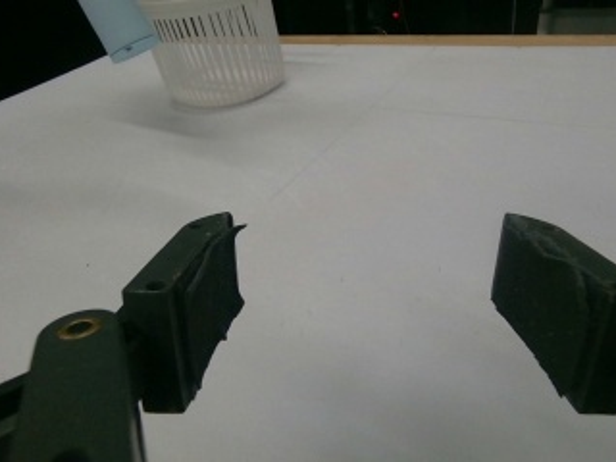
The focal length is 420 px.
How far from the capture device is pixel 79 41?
79.1 centimetres

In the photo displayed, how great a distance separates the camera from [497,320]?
16.4cm

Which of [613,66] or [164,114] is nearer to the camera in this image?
[613,66]

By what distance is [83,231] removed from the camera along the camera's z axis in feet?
0.896

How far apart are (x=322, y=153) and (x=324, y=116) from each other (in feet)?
0.194

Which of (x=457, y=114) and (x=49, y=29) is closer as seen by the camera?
(x=457, y=114)

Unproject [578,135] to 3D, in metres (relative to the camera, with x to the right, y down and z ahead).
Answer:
(0.170, -0.060, 0.252)

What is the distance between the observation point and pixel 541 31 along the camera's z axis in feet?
4.613

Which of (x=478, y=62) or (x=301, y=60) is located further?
(x=301, y=60)

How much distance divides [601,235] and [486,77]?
0.200 metres

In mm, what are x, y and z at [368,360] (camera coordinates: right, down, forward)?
(24, 51, 163)

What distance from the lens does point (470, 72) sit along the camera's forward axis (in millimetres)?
355

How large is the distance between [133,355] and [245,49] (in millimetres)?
348

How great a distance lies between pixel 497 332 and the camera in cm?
16.0

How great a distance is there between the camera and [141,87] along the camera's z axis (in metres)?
0.488

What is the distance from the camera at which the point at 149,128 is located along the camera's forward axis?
388 mm

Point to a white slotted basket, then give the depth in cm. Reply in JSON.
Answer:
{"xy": [214, 52], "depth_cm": 36.2}

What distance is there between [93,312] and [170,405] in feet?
0.068
